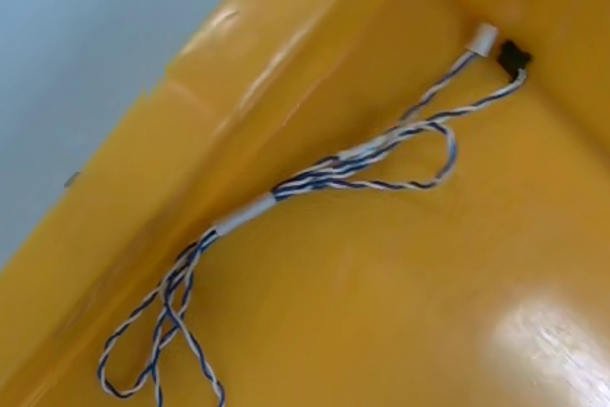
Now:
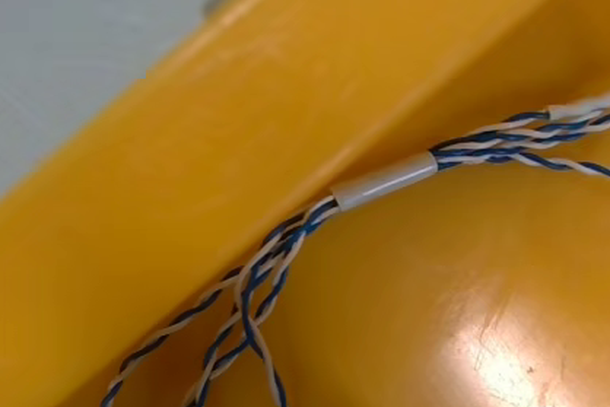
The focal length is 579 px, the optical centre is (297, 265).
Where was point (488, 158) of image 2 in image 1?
[311, 188]
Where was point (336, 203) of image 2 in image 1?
[215, 231]
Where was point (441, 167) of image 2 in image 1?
[278, 199]
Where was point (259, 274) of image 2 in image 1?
[174, 282]
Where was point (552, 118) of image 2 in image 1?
[342, 159]
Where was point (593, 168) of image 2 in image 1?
[382, 184]
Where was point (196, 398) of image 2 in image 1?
[152, 361]
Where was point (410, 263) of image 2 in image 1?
[274, 260]
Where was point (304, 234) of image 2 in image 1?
[199, 252]
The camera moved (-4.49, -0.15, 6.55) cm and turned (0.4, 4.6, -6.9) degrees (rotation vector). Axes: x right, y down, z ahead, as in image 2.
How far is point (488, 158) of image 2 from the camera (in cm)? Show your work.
Match in image 1: (311, 188)
Lens distortion: small
With the camera's turn undone = (311, 188) rotated by (-0.4, -4.6, 6.9) degrees = (274, 191)
Shift in x = 274 - 488 = -214 px
Pixels from centre = 274 - 297 = -23 px
Depth = (focal length * move right - pixels from centre * move ahead) / shift = (579 * (-4.49) - (-23) * 6.55) / (-214) = (-2599.71 - (-150.65)) / (-214) = -2449.06 / (-214) = 11.4 cm
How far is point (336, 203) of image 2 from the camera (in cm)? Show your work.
Match in image 1: (215, 231)
Lens distortion: small
With the camera's turn undone = (215, 231) rotated by (-0.4, -4.6, 6.9) degrees = (172, 222)
Shift in x = 172 - 336 = -164 px
Pixels from centre = 172 - 297 = -125 px
Depth = (focal length * move right - pixels from centre * move ahead) / shift = (579 * (-4.49) - (-125) * 6.55) / (-164) = (-2599.71 - (-818.75)) / (-164) = -1780.96 / (-164) = 10.9 cm
